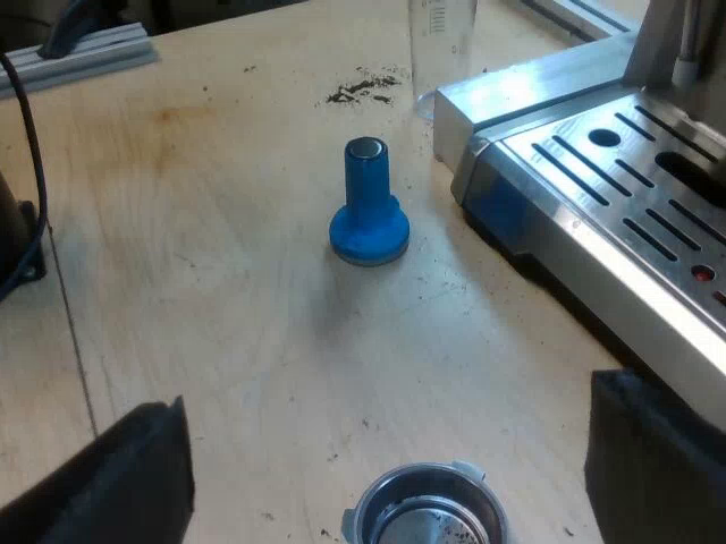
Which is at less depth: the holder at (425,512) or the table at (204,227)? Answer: the holder
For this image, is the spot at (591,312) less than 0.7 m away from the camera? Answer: yes
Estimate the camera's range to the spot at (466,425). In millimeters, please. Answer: 344 mm
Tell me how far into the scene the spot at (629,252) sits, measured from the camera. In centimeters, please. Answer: 34.7 cm
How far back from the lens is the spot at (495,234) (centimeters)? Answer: 42.1 cm
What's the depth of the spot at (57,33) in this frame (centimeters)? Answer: 57.5 cm
